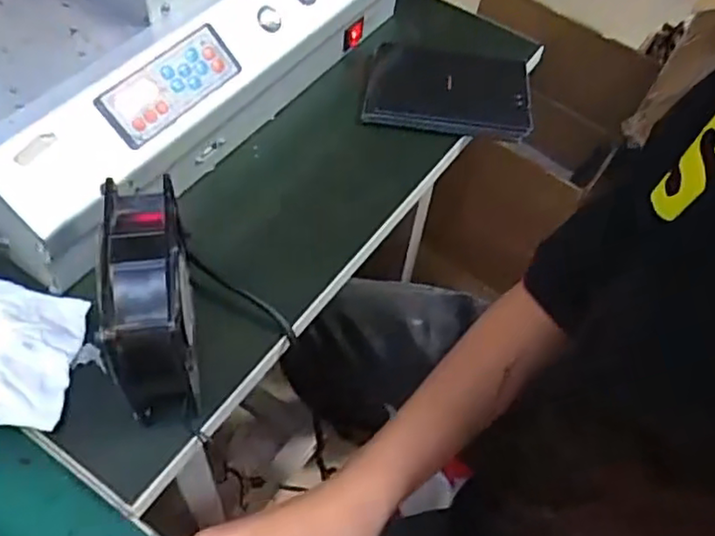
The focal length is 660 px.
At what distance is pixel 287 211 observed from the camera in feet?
1.848

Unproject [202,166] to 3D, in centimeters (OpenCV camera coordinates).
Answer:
(-13.1, -8.6, 56.0)

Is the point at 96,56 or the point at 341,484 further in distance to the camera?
the point at 96,56

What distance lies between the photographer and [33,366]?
0.442 meters

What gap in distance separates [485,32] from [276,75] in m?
0.264

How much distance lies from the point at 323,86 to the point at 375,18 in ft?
0.328

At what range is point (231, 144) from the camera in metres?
0.581

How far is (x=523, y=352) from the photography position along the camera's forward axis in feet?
1.360

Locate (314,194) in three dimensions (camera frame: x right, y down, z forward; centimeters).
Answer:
(-3.7, -6.4, 57.5)

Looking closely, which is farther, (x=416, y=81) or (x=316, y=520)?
(x=416, y=81)

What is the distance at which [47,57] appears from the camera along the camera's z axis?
46.7cm

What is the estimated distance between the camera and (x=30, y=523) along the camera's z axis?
0.419 m

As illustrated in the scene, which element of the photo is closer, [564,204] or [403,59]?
[403,59]

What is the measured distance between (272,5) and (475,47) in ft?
0.784

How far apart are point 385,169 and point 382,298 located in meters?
0.194

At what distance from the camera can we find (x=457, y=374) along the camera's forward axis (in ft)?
1.298

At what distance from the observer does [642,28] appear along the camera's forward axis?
2.054m

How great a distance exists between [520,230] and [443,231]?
0.124 meters

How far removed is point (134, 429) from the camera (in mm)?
441

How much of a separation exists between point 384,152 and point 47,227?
0.297 metres

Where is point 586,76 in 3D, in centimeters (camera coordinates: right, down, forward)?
(36.7, -30.7, 106.5)

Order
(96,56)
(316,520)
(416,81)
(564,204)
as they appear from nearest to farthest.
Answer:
1. (316,520)
2. (96,56)
3. (416,81)
4. (564,204)

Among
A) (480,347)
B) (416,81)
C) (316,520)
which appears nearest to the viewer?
(316,520)
